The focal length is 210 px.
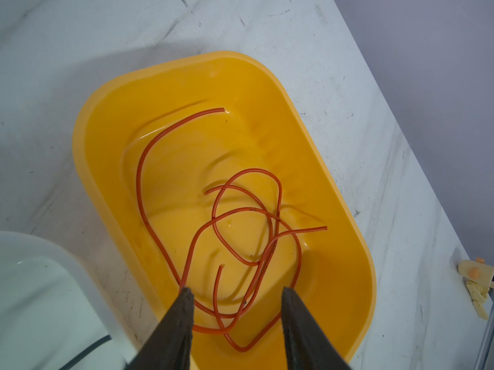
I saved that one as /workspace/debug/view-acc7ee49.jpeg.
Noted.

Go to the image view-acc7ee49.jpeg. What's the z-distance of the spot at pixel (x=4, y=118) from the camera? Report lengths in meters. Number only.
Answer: 0.148
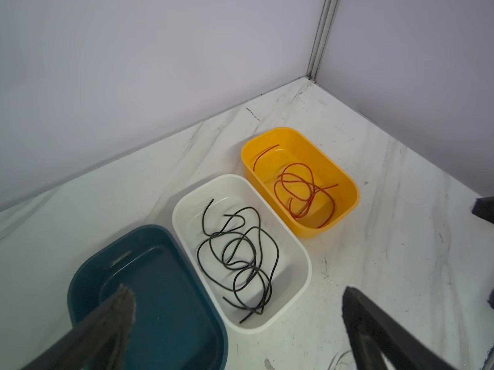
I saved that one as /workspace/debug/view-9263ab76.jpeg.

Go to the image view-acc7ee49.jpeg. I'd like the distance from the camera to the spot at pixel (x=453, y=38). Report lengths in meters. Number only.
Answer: 0.330
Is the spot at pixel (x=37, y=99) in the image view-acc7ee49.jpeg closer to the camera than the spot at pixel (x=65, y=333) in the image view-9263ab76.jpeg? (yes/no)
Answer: yes
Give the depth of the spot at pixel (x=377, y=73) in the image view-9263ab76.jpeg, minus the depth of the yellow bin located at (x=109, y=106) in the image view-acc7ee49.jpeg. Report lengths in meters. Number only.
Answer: 0.499
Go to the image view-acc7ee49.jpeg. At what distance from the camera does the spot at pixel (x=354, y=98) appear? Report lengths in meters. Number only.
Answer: 0.335
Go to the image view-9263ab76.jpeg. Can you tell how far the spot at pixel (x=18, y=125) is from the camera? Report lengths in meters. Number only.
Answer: 0.385
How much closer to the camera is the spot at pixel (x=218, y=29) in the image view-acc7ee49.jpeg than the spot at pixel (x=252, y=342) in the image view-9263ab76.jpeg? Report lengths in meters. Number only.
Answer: 0.086
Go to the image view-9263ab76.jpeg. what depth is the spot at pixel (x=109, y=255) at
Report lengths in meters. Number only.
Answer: 0.346
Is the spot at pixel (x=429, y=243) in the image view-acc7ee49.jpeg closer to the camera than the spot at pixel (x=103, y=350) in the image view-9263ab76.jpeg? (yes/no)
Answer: no
